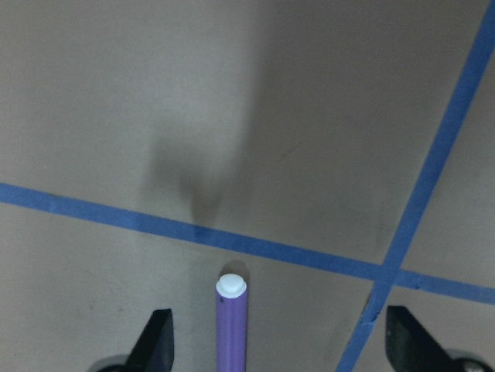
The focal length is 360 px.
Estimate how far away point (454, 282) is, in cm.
19.4
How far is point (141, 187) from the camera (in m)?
0.17
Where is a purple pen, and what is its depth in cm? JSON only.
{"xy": [230, 286], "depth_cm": 17.9}
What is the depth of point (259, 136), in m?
0.16
